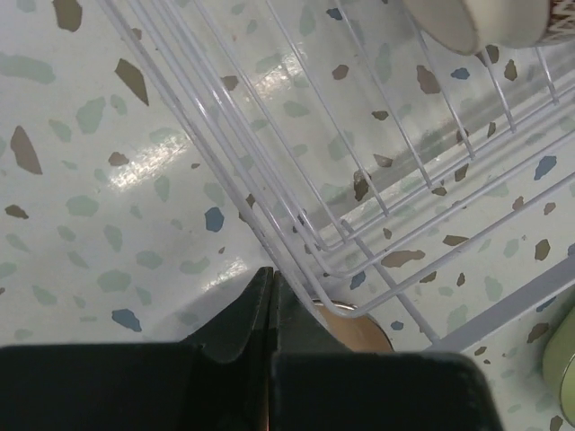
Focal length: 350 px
Which one is more distant from the lens: the spot at (356,281) or the spot at (64,118)?
The spot at (356,281).
ok so the spot at (489,275) and the spot at (437,78), which one is further away from the camera in this shot
The spot at (489,275).
Estimate how far from the lens the spot at (128,138) is. I need it in inches. Round it.
Roughly 8 in.
From where this photo was taken, how far away is the spot at (494,47) (inches)? Round it.
Roughly 8 in.
